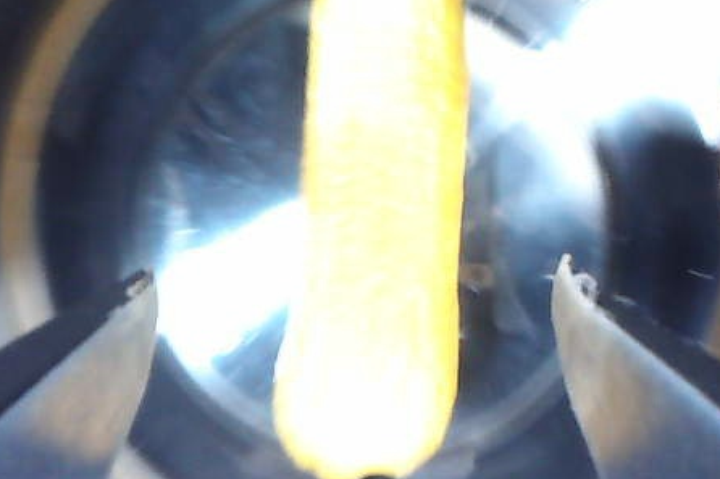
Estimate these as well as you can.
<question>Measured only along the gripper's pointing direction, how far away from the fingertips is the yellow corn seen at column 380, row 183? Use inches.</question>
<answer>1.5in</answer>
